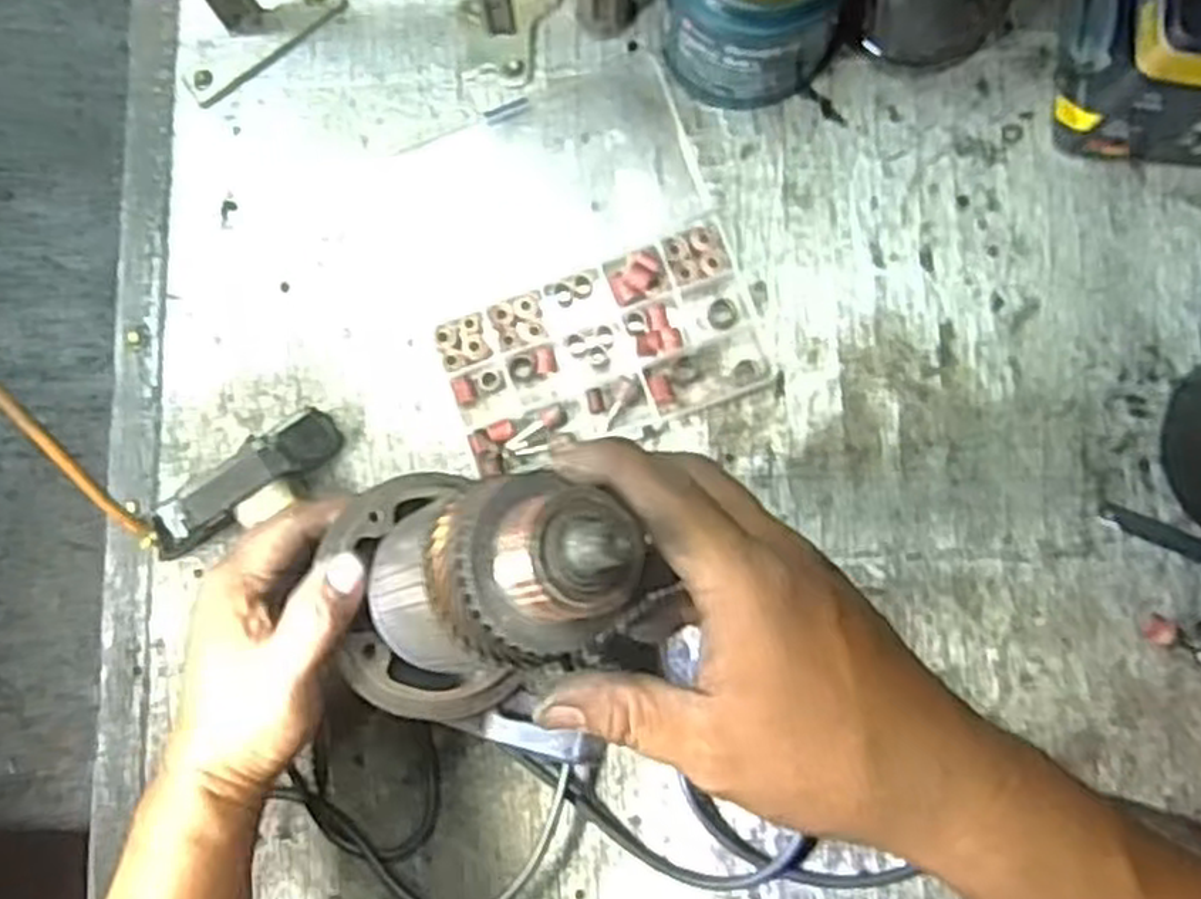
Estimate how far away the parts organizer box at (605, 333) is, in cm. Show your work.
Endpoints: (458, 413), (752, 299)
Actual size ≈ 17.2 cm
Size in the image = √((752 - 458)² + (413 - 299)²) = 315 px
Focal length ≈ 1010 px
Distance from the camera = focal length · actual size / size in the image = 1010 · 17.2 / 315 = 55.1 cm
